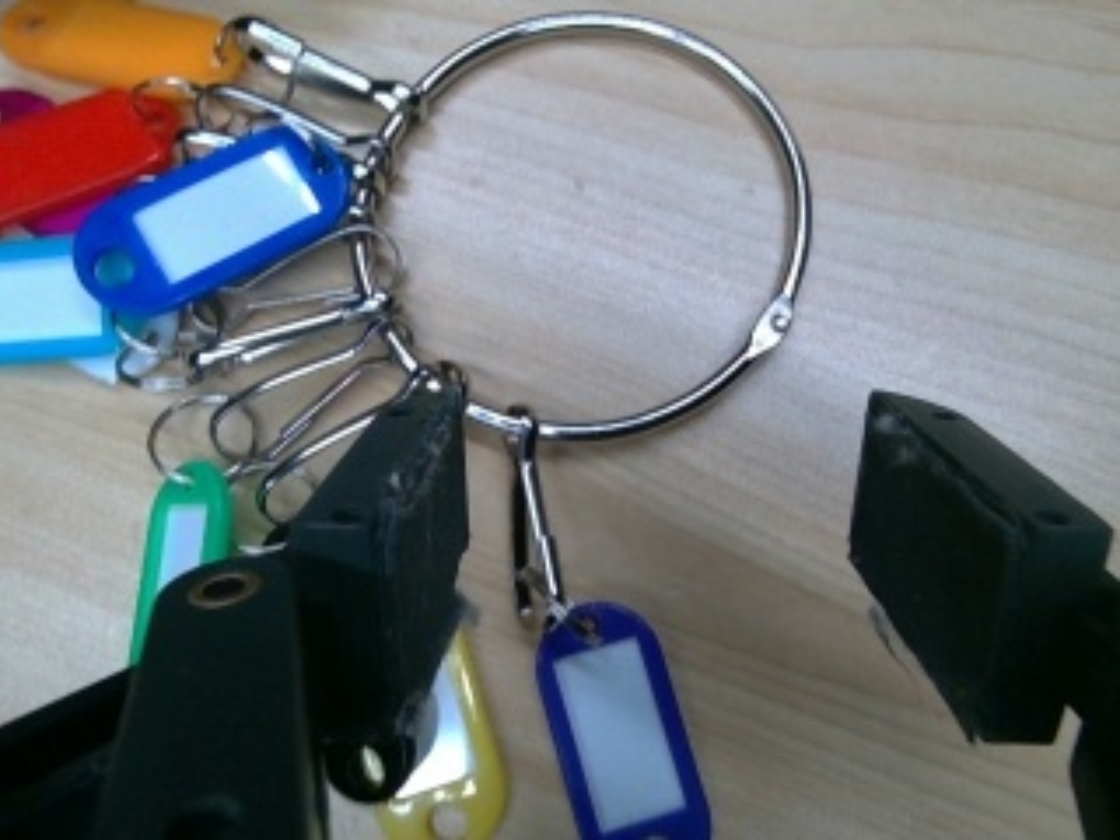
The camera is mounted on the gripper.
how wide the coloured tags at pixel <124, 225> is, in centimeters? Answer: 2.3
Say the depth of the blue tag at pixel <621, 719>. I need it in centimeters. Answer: 12.6
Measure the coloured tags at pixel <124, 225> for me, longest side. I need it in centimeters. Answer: 4.9
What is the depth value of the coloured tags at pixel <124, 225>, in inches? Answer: 5.1
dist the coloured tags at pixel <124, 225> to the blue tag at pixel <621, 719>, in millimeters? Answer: 119
